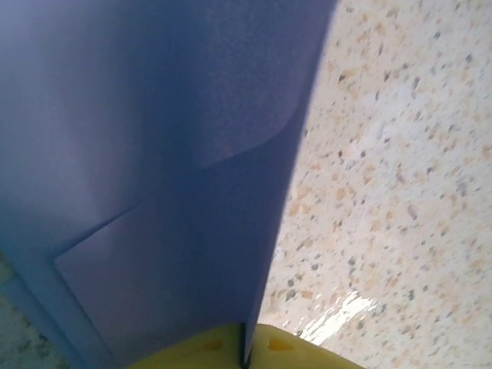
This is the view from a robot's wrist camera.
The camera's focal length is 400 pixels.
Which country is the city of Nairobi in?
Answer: Kenya
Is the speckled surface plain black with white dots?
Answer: No, it's pale with tan and grey specks.
I want to know how far the spot at (149, 139) is from the camera.
Answer: 3.2 in
In the wrist cam, what up/down offset separates the end effector's pointing axis from the spot at (149, 139)?
Answer: 1.8 in up
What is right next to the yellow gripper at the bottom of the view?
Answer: A flat, bluish sheet-like item
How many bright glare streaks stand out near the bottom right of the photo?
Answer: There is one bright glare streak there.
Left or right: which way must the jaws travel to line up with the spot at (149, 139)?
Answer: Left
